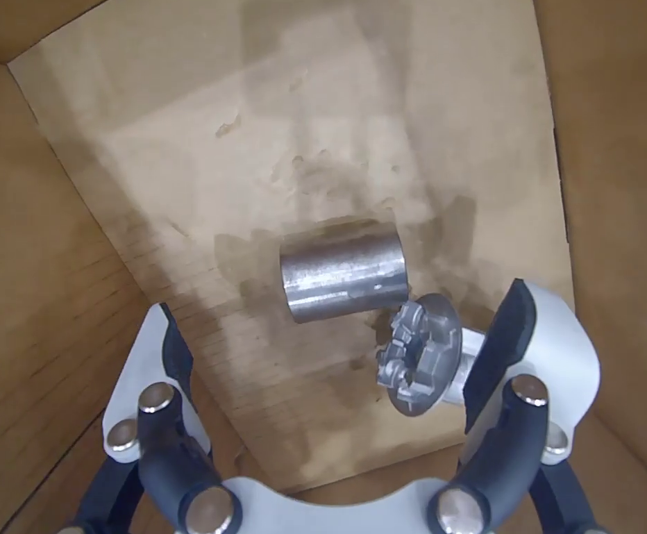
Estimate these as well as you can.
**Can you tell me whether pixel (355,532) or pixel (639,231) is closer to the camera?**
pixel (355,532)

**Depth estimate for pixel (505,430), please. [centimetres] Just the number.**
6.3

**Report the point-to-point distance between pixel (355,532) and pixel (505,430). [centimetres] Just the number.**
3.4

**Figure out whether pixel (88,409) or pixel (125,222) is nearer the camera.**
pixel (88,409)

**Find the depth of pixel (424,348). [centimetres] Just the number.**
14.7

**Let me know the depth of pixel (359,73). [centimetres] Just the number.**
14.7

